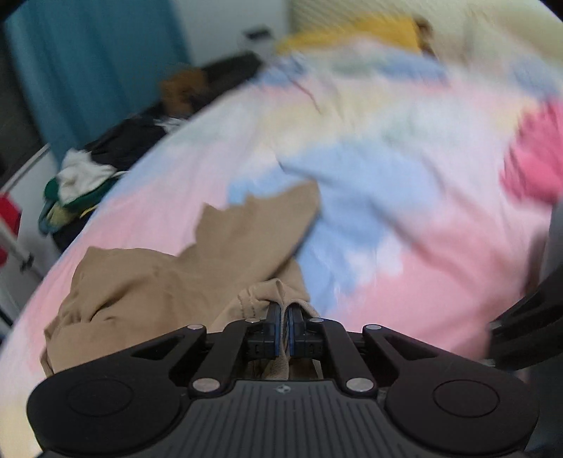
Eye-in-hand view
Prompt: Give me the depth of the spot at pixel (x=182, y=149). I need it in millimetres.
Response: 502

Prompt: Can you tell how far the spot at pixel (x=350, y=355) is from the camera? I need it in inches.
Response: 2.9

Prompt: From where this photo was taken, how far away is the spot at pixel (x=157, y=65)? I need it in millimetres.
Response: 1511

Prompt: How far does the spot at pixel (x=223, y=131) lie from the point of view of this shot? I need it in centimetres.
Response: 52.4

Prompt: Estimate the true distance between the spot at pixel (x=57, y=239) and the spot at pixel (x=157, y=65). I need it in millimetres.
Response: 1441

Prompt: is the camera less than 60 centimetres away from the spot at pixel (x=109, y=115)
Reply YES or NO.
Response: NO

